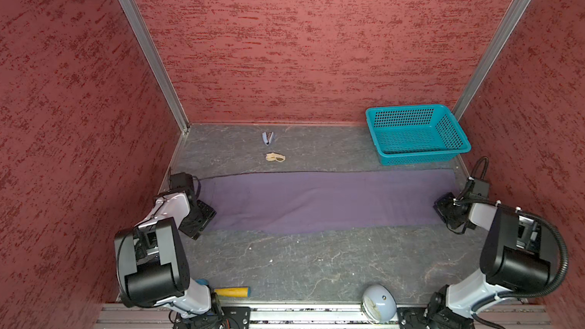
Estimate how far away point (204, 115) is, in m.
1.236
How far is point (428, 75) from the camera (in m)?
1.072
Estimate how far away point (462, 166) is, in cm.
117.3
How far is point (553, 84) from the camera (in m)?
0.758
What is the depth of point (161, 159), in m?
1.090
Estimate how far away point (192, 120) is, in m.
1.265
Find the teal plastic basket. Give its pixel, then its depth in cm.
(416, 133), 121.4 cm
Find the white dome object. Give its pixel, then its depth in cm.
(377, 300), 71.6 cm
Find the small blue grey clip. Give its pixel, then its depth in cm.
(266, 136), 117.1 cm
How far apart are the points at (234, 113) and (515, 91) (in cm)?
105.0
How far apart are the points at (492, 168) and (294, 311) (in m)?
0.837
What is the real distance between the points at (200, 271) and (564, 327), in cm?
100.7
